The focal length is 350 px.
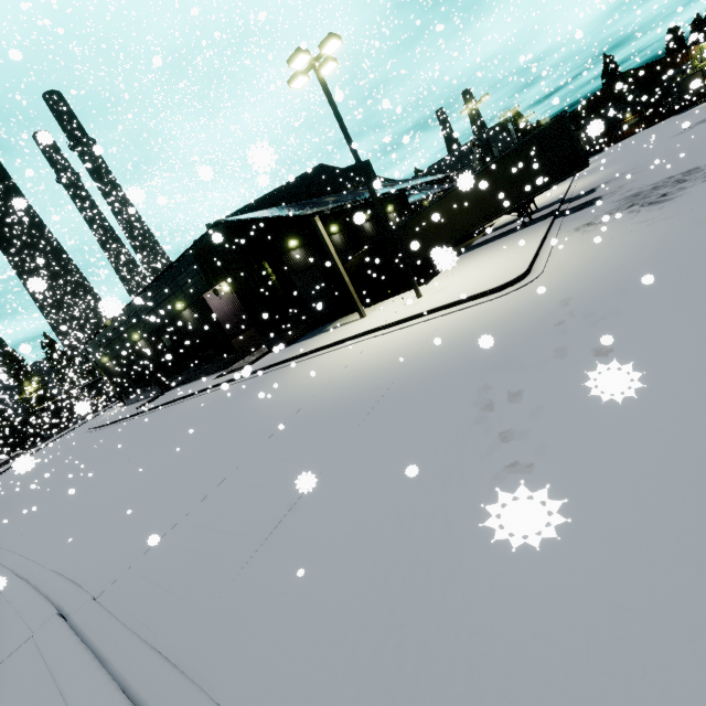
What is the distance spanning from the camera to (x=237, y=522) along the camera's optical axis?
5973 millimetres

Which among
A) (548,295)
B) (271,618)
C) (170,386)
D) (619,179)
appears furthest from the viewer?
(170,386)

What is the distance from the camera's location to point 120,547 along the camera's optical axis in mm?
7266

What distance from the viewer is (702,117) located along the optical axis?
31719 millimetres

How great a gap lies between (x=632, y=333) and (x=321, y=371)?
30.3 feet

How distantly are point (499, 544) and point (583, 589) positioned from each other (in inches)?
29.8

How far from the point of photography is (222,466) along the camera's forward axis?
28.9ft

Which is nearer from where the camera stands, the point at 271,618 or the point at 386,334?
the point at 271,618

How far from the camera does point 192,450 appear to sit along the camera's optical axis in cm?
1136

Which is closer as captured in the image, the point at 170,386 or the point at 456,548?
the point at 456,548

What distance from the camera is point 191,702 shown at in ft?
10.8

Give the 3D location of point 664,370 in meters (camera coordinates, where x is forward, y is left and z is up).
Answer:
(4.45, -3.92, -0.22)

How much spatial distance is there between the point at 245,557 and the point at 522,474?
3.90 metres

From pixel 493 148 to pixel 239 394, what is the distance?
245 ft

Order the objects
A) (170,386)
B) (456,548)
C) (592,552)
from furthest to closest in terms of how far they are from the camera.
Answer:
(170,386)
(456,548)
(592,552)

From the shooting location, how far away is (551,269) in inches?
426

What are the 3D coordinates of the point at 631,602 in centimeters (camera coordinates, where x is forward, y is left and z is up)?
(247, -195, -175)

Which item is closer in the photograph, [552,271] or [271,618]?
[271,618]

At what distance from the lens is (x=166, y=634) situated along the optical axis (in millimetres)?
4359

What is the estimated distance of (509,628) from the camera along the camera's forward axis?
2.69 metres

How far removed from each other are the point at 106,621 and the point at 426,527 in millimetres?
4886

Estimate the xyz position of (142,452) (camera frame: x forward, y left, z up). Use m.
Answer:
(14.63, 8.71, -4.14)

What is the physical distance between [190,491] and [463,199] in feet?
65.0
